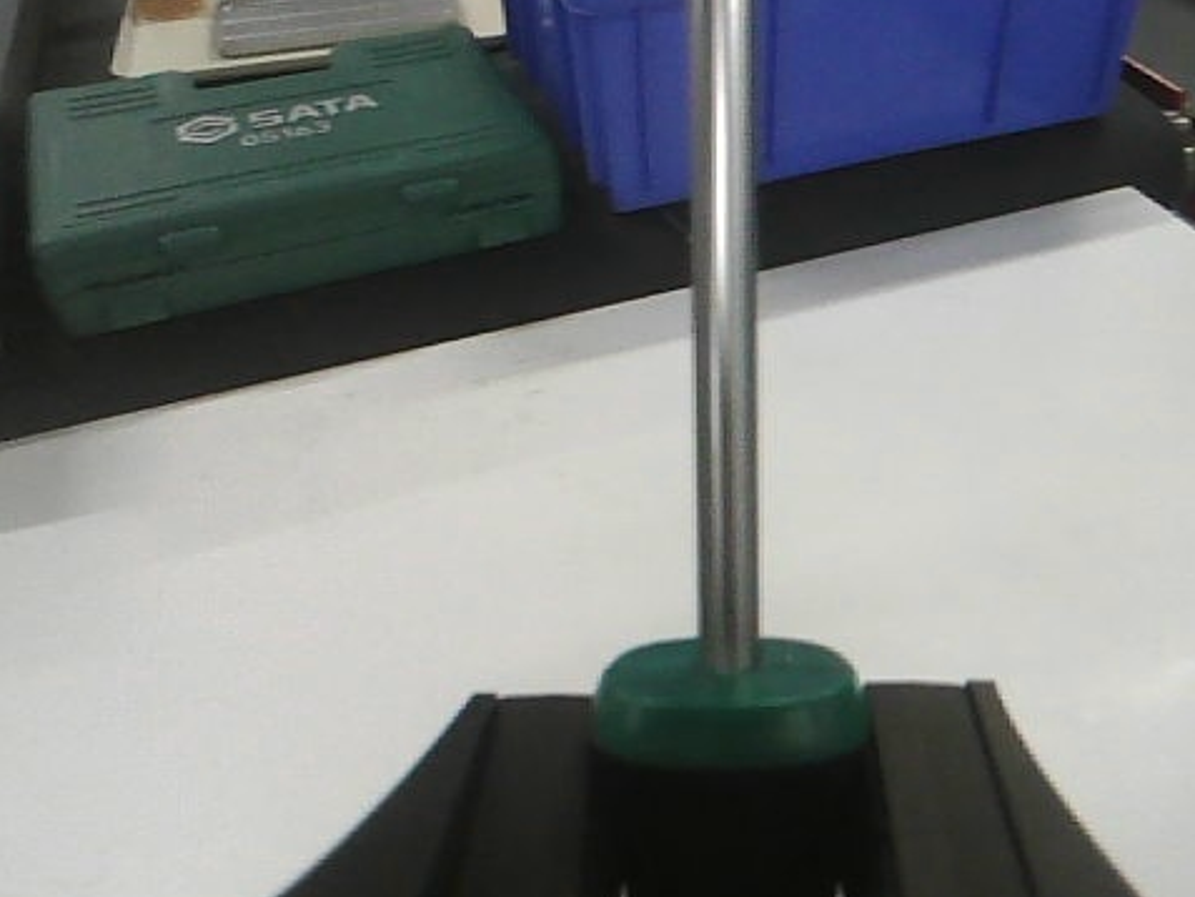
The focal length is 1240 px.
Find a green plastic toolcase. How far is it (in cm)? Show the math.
Location: (184, 199)
Edge pixels: (32, 218), (542, 137)
Span in pixels = sqrt((542 - 32)^2 + (218 - 137)^2) = 516 px
Physical span ≈ 33.3 cm
Distance = focal length * physical span / span in pixels = 1240 * 33.3 / 516 = 80.0 cm
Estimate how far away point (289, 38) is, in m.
1.20
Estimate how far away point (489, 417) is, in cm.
81.4
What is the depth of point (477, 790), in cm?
9.1
